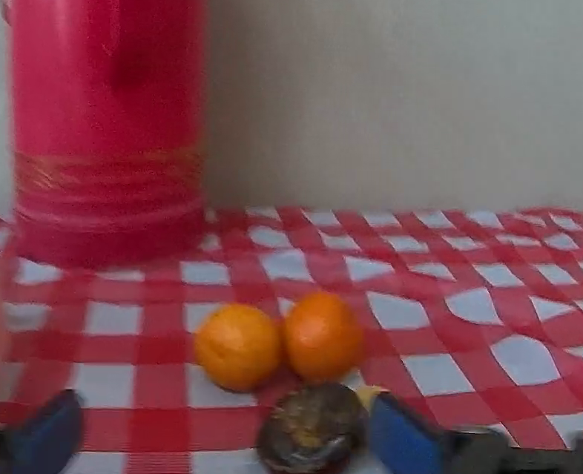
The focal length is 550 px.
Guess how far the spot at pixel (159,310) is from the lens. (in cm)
Around 28.8 centimeters
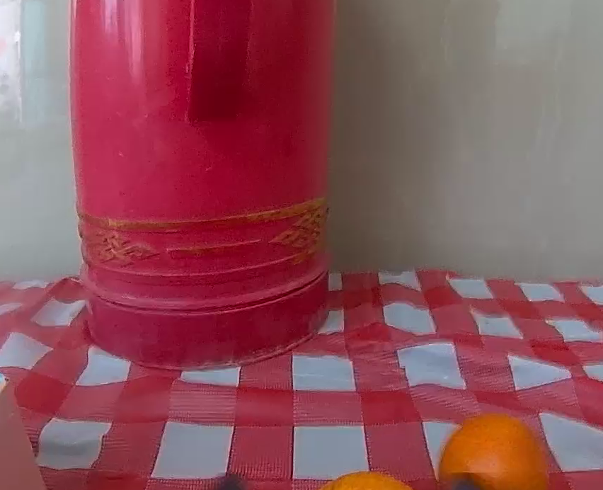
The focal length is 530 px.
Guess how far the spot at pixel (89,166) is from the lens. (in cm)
Around 23.3 centimeters
